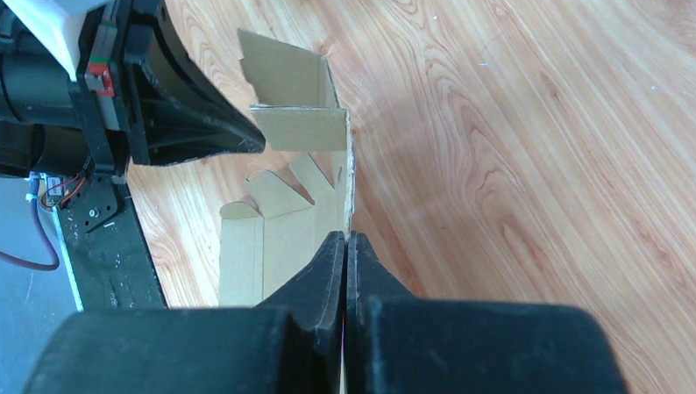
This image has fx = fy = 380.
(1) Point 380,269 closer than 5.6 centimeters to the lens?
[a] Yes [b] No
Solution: b
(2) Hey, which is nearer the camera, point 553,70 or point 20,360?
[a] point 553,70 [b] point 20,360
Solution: a
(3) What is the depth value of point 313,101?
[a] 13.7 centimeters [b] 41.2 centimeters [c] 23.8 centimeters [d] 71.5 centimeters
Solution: c
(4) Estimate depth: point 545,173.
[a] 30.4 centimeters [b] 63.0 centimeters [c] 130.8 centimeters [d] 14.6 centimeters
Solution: a
